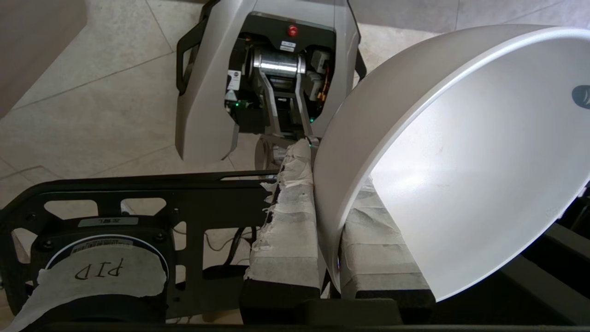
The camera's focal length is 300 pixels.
(1) Let me know the depth of point (x=176, y=159). Roughly is fine. Say it as you would aloud.
Solution: One thousand two hundred fifty-seven millimetres.
(2) What is the distance between the camera and point (x=33, y=149)? Roughly is fine. Say it as you would aloud.
Solution: One thousand seventy-seven millimetres.
(3) For this image, is the camera closer to point (x=39, y=61) or not, when compared with point (x=132, y=101)? Answer yes or no.
Solution: Yes.
(4) What's the distance to point (x=167, y=163) from the camera position? Roughly is fine. Say it as you would aloud.
Solution: One thousand two hundred fifty-eight millimetres.
